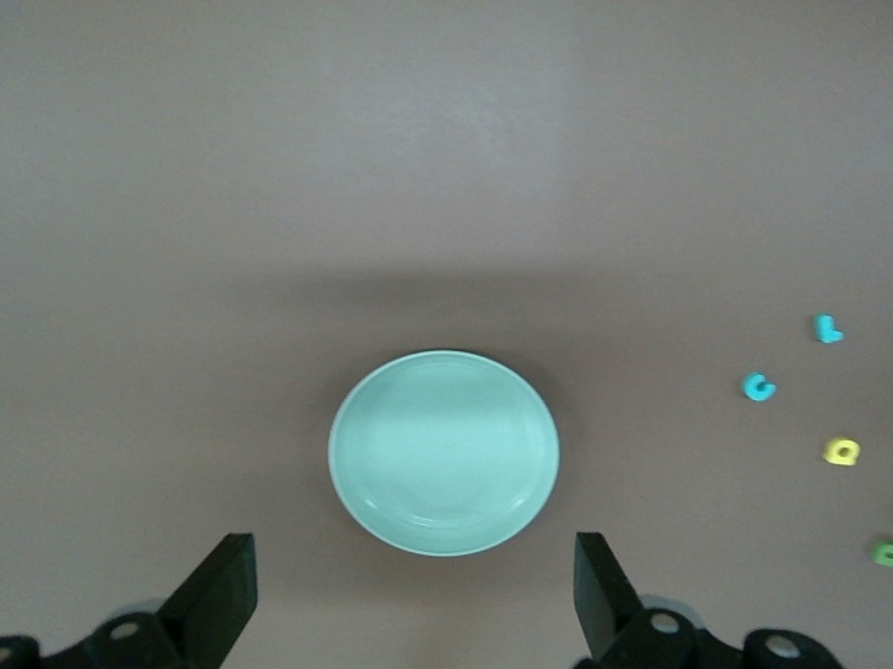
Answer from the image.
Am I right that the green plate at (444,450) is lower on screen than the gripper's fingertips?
No.

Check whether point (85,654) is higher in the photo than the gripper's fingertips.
No.

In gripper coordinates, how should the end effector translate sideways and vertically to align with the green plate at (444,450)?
4 millimeters to the right; 67 millimeters down.

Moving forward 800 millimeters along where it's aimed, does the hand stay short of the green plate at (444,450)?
No.

